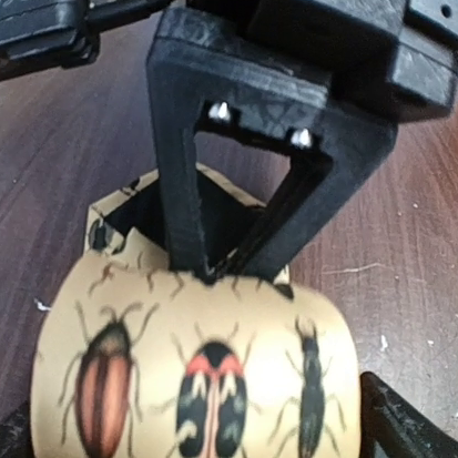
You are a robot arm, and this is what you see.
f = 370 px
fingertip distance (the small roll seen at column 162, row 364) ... 4 cm
